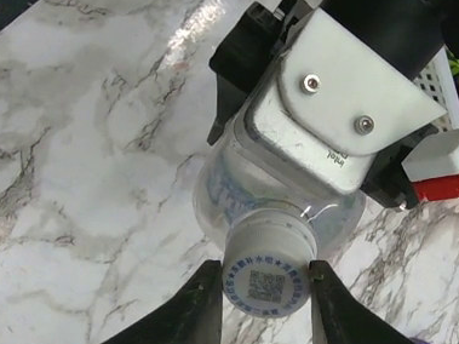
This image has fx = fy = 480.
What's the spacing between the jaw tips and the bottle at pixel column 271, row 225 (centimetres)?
About 1.5 cm from the bottle at pixel column 271, row 225.
